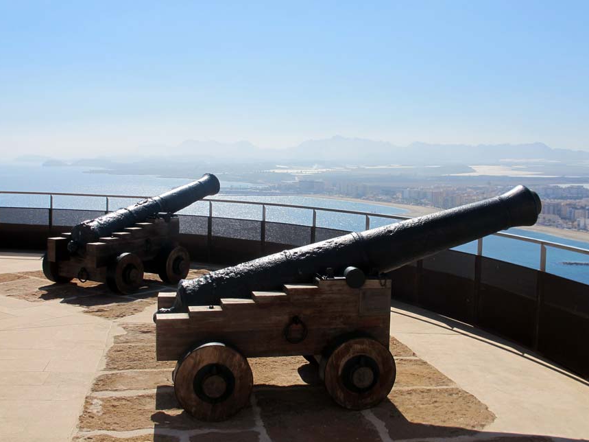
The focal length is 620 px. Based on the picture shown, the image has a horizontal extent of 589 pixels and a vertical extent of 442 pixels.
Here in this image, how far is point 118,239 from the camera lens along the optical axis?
9914mm

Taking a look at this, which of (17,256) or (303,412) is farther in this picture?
(17,256)

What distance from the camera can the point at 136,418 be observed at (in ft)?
15.7

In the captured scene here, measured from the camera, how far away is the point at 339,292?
5227mm

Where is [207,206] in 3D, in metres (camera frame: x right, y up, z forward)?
(-1.80, 0.29, 12.79)

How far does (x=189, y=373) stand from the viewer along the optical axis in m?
4.78

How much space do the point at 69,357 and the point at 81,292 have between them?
11.6 feet

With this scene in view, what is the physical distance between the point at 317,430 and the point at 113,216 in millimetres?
6695

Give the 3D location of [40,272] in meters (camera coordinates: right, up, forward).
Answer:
(-4.53, -0.91, 11.06)

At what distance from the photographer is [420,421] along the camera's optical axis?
487 cm

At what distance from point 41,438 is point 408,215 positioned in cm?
586

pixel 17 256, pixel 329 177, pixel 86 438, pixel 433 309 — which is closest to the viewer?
pixel 86 438

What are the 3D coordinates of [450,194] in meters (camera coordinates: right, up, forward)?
(3.59, 0.61, 14.14)

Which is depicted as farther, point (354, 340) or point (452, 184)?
point (452, 184)

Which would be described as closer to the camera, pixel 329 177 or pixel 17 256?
pixel 17 256

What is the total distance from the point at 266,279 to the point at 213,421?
1.24 metres

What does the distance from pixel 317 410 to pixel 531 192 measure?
2.92 m

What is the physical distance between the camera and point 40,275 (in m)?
10.7

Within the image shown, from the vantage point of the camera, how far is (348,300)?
17.2ft

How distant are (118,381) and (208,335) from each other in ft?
3.99

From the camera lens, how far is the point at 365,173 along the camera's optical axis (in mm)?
50847

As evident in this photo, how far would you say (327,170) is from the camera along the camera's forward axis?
57859 mm

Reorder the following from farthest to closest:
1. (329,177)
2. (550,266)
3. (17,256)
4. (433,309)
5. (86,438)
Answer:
(329,177) > (17,256) > (433,309) > (550,266) > (86,438)
